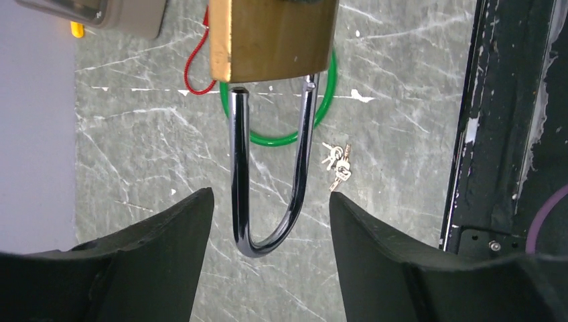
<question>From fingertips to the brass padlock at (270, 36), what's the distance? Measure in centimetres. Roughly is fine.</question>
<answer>It measures 9 cm.</answer>
